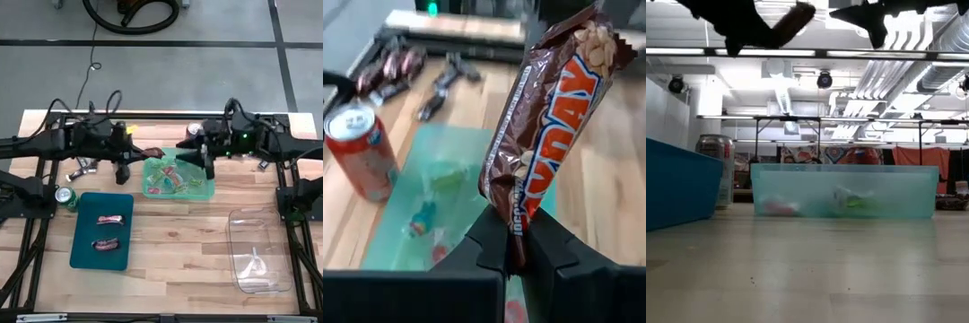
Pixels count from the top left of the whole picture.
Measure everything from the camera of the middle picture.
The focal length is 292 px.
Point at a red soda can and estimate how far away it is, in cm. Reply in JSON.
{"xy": [362, 154], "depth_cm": 32.1}
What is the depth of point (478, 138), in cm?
47.2
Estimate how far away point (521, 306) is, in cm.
31.1
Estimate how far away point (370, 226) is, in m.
0.376
